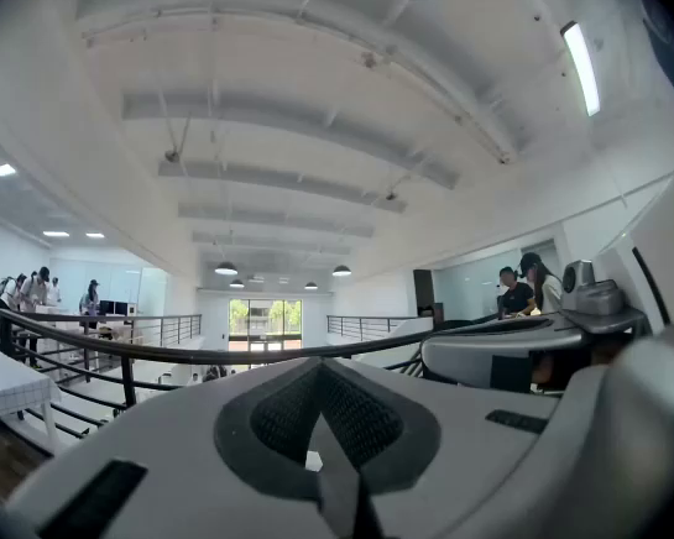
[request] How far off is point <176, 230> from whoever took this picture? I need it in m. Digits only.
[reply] 3.54
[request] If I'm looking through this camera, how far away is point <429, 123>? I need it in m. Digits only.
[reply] 2.08
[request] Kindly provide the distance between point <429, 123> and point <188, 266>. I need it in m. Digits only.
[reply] 6.51
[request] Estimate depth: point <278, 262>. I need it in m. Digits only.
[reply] 6.71
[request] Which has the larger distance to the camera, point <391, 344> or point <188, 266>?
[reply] point <188, 266>
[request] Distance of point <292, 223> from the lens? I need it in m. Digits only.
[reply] 4.71
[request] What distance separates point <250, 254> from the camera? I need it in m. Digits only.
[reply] 6.09
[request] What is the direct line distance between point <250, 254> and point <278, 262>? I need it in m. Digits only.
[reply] 1.10
